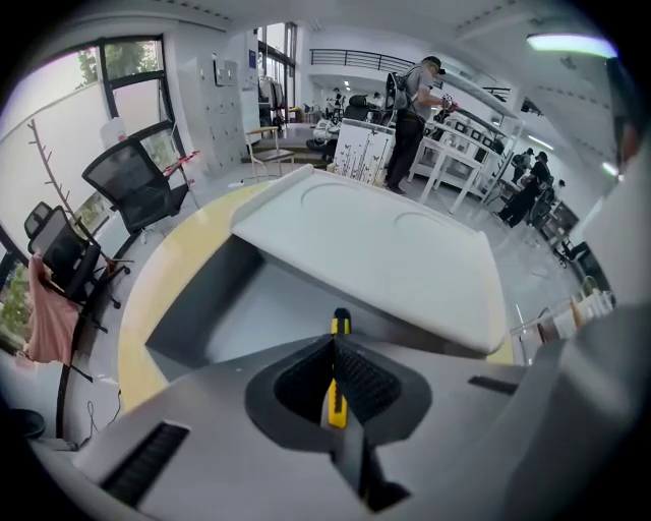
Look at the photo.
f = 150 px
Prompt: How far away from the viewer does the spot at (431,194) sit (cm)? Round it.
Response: The camera is 203 centimetres from the spot at (431,194).

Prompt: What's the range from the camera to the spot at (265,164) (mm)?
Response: Somewhere near 1367 millimetres.

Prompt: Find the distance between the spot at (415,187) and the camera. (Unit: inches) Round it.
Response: Approximately 85 inches.

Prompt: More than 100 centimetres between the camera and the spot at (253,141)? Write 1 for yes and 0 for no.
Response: 1

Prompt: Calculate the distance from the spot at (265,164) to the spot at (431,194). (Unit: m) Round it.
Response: About 2.35 metres.

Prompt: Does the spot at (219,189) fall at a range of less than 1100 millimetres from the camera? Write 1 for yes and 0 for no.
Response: 0

